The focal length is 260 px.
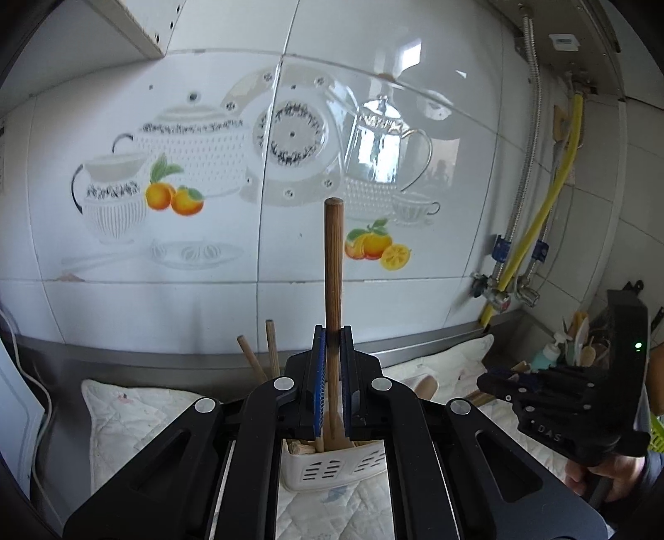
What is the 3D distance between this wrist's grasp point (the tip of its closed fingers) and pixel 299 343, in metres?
0.228

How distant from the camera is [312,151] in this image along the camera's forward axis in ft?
0.790

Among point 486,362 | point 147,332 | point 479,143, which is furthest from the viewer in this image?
point 486,362

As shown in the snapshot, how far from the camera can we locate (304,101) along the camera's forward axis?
0.703 feet

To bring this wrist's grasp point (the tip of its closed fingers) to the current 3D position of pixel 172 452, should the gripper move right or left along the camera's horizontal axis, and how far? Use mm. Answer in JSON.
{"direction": "left", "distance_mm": 44}

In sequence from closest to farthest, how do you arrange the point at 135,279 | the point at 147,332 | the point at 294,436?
the point at 294,436, the point at 135,279, the point at 147,332

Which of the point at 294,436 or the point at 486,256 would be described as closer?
the point at 294,436

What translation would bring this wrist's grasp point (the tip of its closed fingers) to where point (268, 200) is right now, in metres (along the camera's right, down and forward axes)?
(-0.067, -0.104, 0.117)

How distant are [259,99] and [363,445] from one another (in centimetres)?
34.1

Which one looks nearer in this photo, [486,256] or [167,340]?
[167,340]

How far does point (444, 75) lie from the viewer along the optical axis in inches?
9.44

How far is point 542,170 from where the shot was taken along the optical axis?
374 millimetres

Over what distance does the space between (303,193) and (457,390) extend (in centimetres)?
46.5

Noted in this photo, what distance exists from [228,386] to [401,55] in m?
0.474

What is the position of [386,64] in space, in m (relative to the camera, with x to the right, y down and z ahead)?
(0.058, -0.230, 0.217)

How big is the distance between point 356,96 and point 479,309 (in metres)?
0.454

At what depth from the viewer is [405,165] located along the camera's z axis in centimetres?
28.0

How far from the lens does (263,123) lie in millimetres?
212

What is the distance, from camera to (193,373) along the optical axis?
0.273m

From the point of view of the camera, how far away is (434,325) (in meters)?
0.431

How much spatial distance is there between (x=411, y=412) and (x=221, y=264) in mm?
248

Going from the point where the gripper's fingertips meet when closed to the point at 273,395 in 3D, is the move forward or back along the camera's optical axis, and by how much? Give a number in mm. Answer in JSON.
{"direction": "back", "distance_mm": 60}

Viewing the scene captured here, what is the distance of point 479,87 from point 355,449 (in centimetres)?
47.7

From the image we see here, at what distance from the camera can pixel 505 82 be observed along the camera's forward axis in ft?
0.871

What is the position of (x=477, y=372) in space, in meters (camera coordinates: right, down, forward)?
(0.325, 0.236, 0.479)

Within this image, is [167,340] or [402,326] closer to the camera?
[167,340]

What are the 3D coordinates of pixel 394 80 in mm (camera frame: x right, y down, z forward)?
(68, -214, 228)
